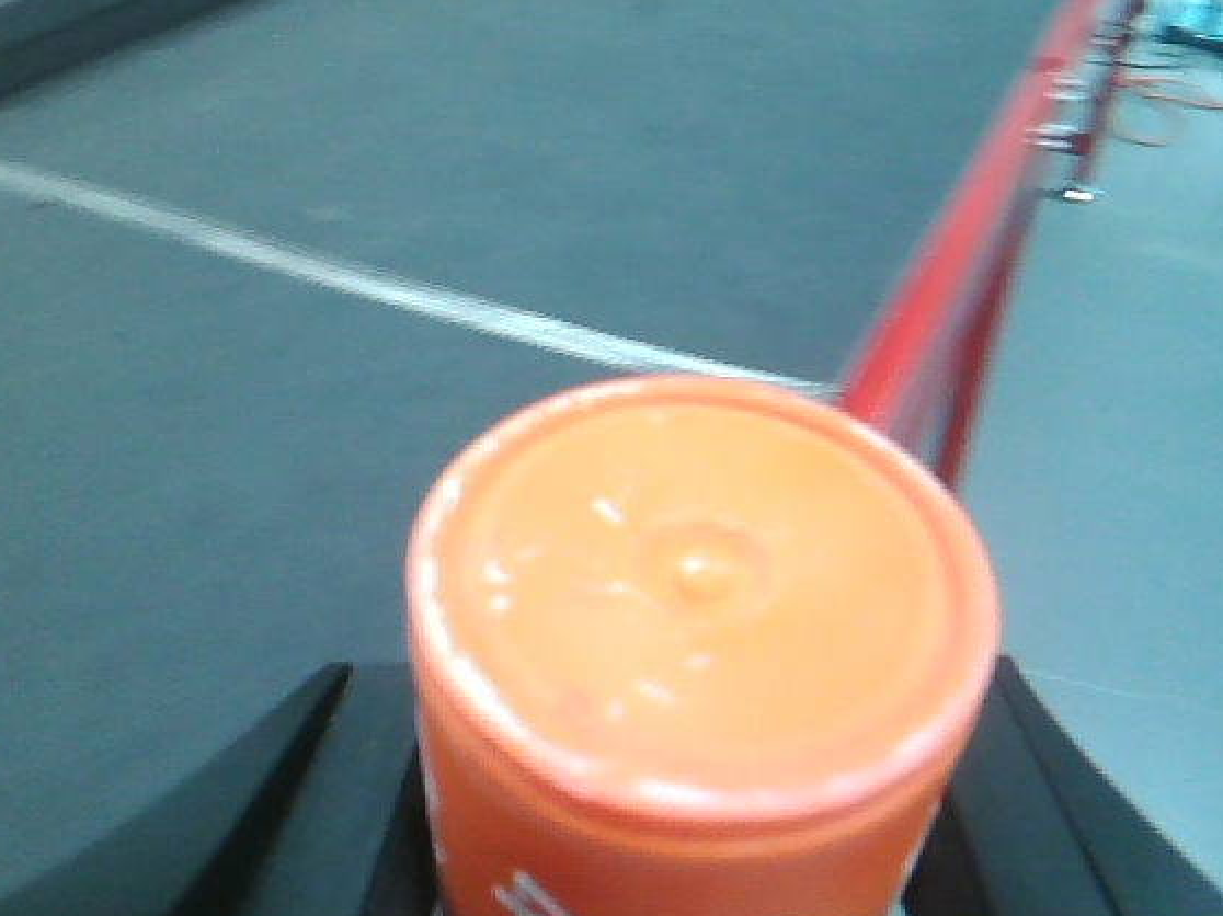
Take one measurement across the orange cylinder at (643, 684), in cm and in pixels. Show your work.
Real size ≈ 4.5 cm
Edges: (415, 684), (987, 684)
Size in pixels = 987 − 415 = 572 px
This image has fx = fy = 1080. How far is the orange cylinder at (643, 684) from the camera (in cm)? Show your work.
Depth = focal length × real size ÷ size in pixels = 1080 × 4.5 ÷ 572 = 8.5 cm
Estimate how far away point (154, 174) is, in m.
0.951
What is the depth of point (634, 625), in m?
0.090
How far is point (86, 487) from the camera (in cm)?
62.3
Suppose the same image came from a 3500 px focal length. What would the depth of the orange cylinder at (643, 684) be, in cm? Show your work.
Depth = focal length × real size ÷ size in pixels = 3500 × 4.5 ÷ 572 = 27.5 cm
